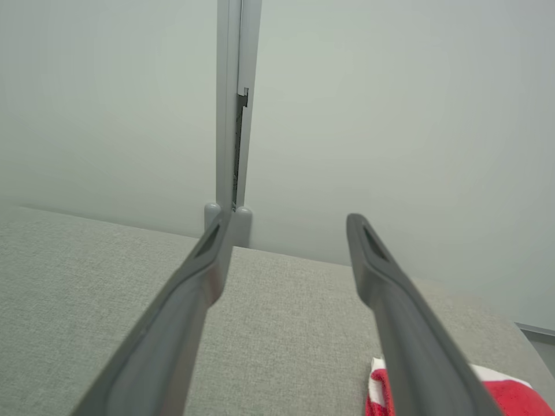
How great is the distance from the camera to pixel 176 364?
65 millimetres

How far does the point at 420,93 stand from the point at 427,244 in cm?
32.8

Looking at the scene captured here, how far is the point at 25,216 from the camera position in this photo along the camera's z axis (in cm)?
38.2

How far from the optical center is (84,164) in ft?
2.121

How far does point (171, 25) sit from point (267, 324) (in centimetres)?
48.5

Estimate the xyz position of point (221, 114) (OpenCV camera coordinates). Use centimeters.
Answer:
(-10.6, -17.7, 53.7)

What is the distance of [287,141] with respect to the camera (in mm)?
548

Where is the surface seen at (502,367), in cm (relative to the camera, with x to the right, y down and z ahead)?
(22.9, 16.3, 26.6)

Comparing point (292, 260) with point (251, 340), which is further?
point (292, 260)

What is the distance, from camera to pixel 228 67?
0.495m

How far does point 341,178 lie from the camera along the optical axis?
0.568 metres

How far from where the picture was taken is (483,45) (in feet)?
1.317

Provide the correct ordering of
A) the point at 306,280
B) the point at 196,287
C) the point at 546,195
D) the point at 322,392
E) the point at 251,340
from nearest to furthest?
the point at 196,287 < the point at 322,392 < the point at 251,340 < the point at 306,280 < the point at 546,195

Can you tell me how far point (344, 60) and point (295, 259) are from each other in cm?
33.3

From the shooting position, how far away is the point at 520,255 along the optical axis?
1.886 ft

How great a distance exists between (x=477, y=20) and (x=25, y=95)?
83.3 centimetres

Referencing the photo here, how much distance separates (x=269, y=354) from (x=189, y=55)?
0.479 metres

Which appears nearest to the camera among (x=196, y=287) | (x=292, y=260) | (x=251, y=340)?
(x=196, y=287)

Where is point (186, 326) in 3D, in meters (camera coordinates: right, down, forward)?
(-0.023, 0.030, 0.072)

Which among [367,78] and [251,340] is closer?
[251,340]

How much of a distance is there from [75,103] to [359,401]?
687 mm

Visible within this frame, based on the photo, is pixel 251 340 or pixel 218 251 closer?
pixel 218 251

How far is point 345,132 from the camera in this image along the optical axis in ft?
1.695
